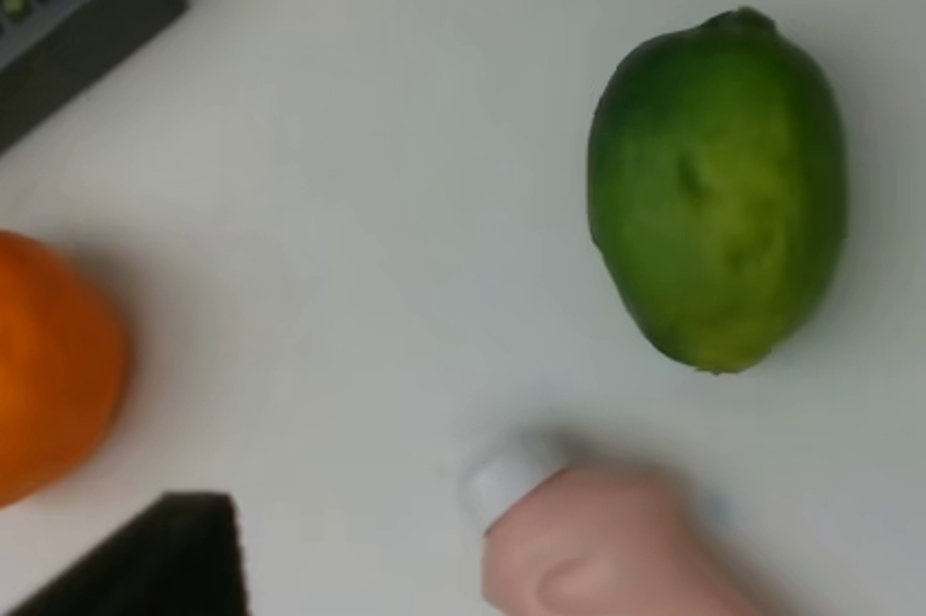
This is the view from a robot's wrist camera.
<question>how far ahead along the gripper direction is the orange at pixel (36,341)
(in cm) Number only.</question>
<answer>19.2</answer>
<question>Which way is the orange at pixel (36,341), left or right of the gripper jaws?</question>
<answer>left</answer>
